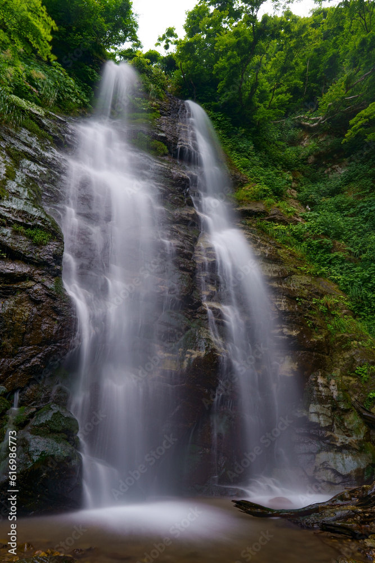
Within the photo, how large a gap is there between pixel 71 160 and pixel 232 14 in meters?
11.9

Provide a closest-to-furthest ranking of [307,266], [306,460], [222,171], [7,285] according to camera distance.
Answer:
[7,285] → [306,460] → [307,266] → [222,171]

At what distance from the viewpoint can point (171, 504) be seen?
4.61 m

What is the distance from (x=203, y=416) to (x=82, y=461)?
2453mm

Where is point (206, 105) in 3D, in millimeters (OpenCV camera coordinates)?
(1090, -10319, 17297)

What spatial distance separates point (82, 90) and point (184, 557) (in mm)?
15634

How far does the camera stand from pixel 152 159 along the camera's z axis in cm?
1109

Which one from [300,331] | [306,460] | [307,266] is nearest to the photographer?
[306,460]

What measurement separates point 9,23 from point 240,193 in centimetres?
842

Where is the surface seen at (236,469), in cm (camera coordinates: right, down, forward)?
(97, 367, 575)

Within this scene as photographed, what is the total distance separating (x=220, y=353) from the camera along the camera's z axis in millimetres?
6328

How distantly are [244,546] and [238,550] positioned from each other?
0.13 m

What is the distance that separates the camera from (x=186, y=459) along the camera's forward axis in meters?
5.61

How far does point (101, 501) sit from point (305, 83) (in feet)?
70.3

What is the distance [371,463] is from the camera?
18.6 ft

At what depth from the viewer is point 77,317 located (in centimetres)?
526

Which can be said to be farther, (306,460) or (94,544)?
(306,460)

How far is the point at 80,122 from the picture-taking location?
11.0m

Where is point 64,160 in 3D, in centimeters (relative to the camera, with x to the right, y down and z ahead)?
(-352, -345, 841)

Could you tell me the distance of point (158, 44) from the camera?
20.3 meters

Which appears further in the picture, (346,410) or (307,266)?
(307,266)

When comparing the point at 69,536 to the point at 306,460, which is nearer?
the point at 69,536

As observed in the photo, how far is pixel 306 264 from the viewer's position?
9125 millimetres
